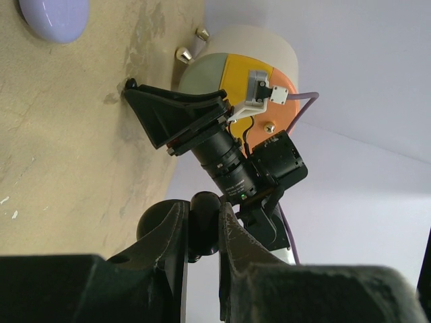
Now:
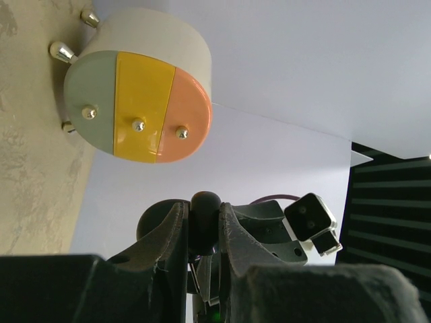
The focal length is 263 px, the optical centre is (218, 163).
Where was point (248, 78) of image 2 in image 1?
[328, 92]
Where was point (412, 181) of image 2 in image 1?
out of view
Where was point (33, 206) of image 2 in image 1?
[141, 177]
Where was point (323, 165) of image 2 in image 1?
[403, 189]
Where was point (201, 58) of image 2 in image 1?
[292, 65]
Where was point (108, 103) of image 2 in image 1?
hidden
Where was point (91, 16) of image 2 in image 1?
[203, 31]
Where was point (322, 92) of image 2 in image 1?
[408, 108]
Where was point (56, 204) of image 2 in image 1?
[153, 184]
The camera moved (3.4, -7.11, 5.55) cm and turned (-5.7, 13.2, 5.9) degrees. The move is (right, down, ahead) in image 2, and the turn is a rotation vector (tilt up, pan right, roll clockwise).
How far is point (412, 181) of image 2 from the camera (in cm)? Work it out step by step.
Same point in image 1: out of view, so can't triangulate
Estimated depth ≈ 200.5 cm
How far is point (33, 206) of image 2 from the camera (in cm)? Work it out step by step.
Same point in image 1: (141, 177)
Lens distortion: small
With the camera's turn undone = (141, 177) rotated by (5.7, -13.2, -5.9) degrees = (70, 163)
Disparity in y = 163 − 206 = -43 px
Pixels from centre = 163 − 163 = 0 px
Depth = (focal length × move down − pixels from centre × move ahead) / disparity = (263 × (-7.11) − 0 × 5.55) / (-43) = (-1869.93 − 0) / (-43) = -1869.93 / (-43) = 43.5 cm
